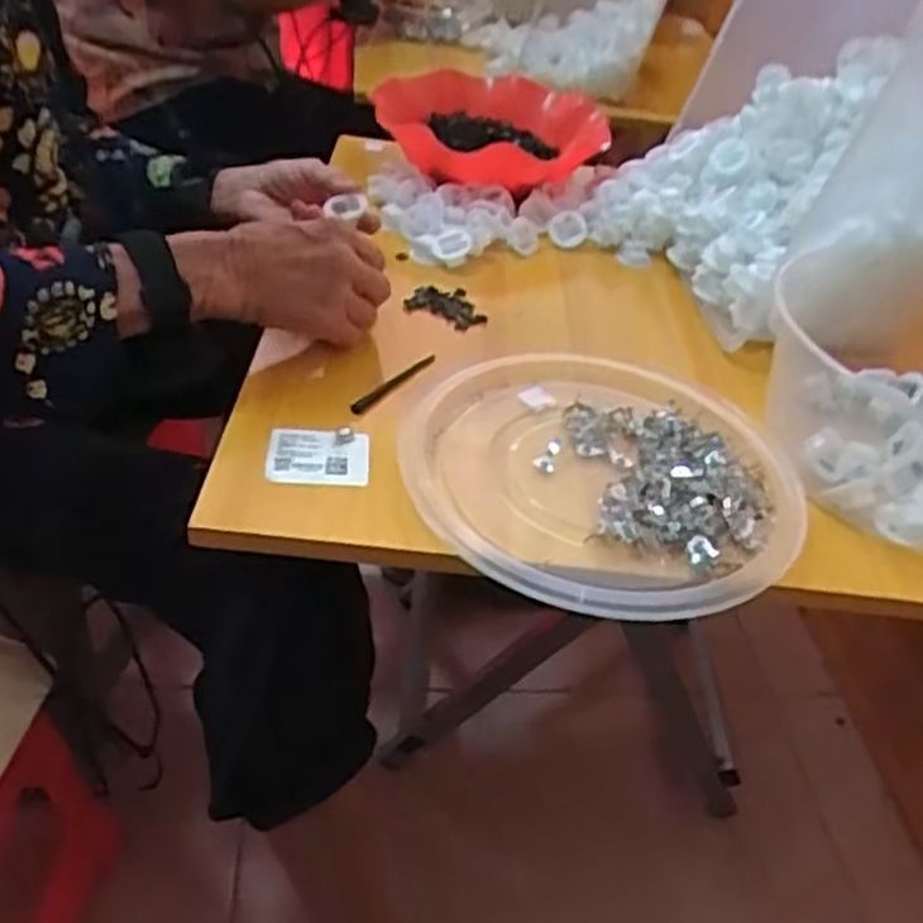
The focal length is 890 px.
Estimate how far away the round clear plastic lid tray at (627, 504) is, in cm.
53.4
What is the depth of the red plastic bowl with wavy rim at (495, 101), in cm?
92.1
